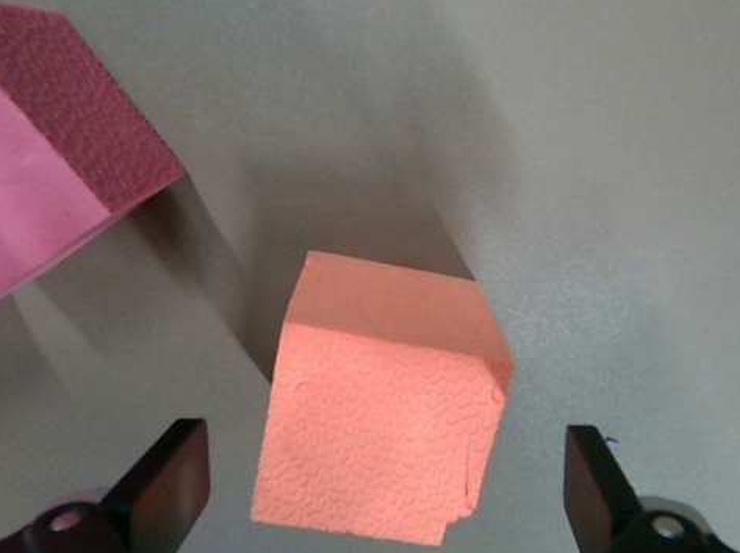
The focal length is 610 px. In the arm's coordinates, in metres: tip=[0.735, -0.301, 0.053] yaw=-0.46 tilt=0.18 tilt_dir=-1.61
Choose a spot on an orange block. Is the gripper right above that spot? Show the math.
Orange block: at (384, 414)
Spot straight below the gripper: (387, 455)
Offset right in the picture ~ -0.001 m
Offset up in the picture ~ 0.016 m
Picture right, in the arm's axes = (cos(yaw), sin(yaw)) = (cos(-0.46), sin(-0.46)) = (0.896, -0.444)
Picture up, in the arm's axes = (-sin(yaw), cos(yaw)) = (0.444, 0.896)
Move = offset right * picture right + offset up * picture up = -0.001 * (0.896, -0.444) + 0.016 * (0.444, 0.896) = (0.006, 0.015) m
Goal = tip + move = (0.735, -0.301) + (0.006, 0.015) = (0.741, -0.286) m
Distance to move = sqrt(0.006**2 + 0.015**2) = 0.016 m
Lined up (within 0.02 m)? 0.016 < 0.02, so yes
